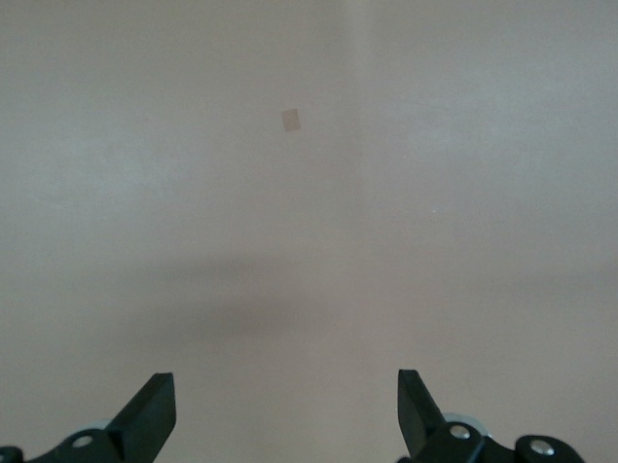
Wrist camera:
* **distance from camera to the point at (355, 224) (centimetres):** 55
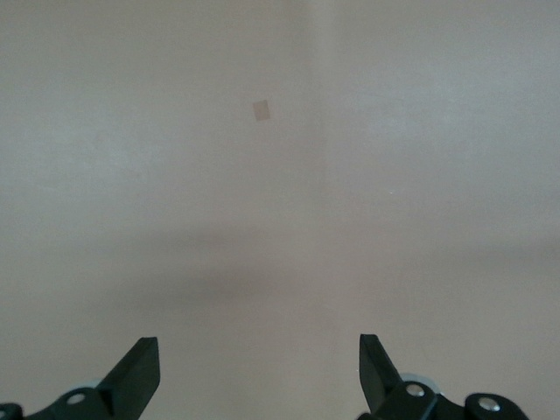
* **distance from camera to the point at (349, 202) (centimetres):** 55
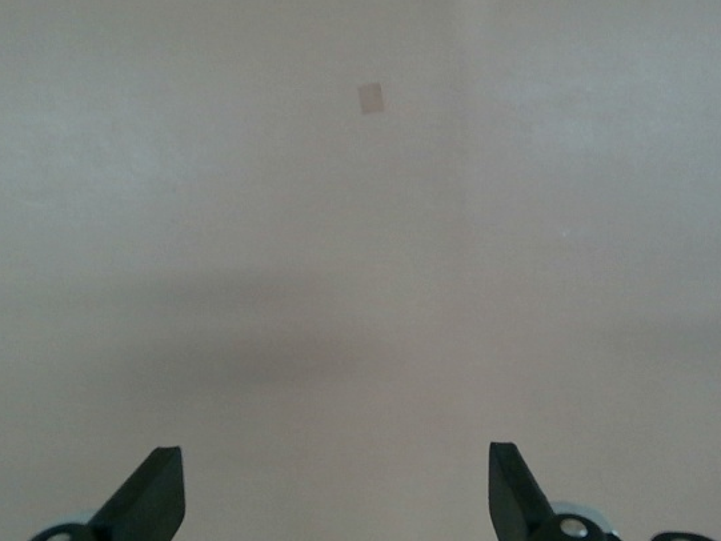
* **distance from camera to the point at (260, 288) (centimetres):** 57
